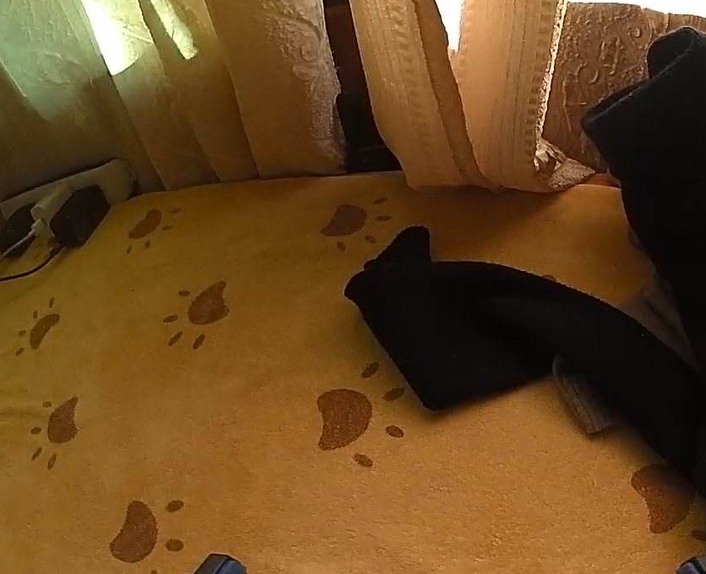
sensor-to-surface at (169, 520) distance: 28.1 centimeters
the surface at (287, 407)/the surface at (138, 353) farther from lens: The surface at (138, 353)
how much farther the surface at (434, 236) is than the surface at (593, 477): 15.0 centimeters
